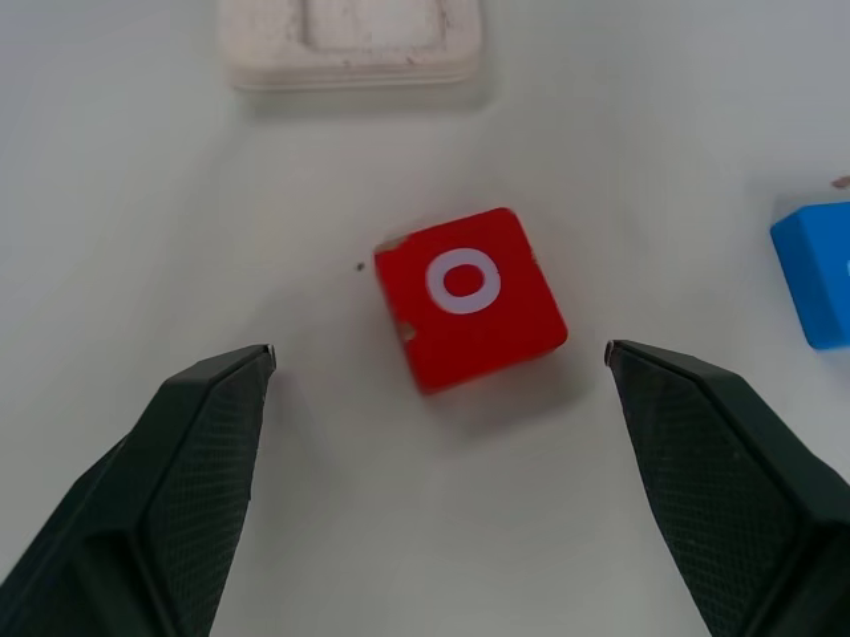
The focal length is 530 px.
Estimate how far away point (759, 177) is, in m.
0.131
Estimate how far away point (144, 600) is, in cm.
6.0
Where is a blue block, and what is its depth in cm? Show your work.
Location: (810, 239)
Opposite edges: (810, 206), (810, 344)
Size in pixels = 344 - 206 = 138 px
True size ≈ 3.2 cm
Depth = focal length * true size / size in pixels = 530 * 3.2 / 138 = 12.3 cm
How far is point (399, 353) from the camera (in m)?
0.112
